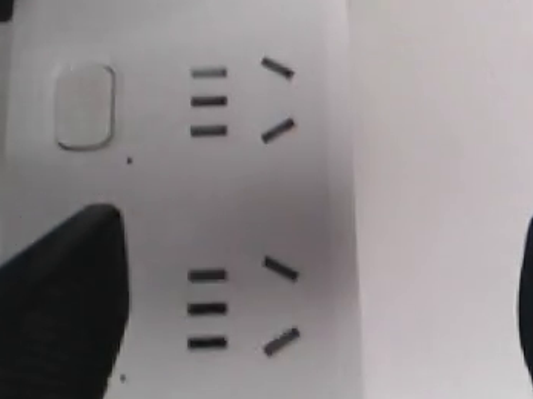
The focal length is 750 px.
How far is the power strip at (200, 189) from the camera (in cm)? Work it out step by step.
Physical size ≈ 6.9 cm
Edges: (10, 198), (352, 183)
Size in the image = √((352 - 10)² + (198 - 183)²) = 342 px
Distance = focal length × physical size / size in the image = 750 × 6.9 / 342 = 15.1 cm
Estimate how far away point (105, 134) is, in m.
0.155
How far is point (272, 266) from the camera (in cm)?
15.0
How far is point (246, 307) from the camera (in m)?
0.149
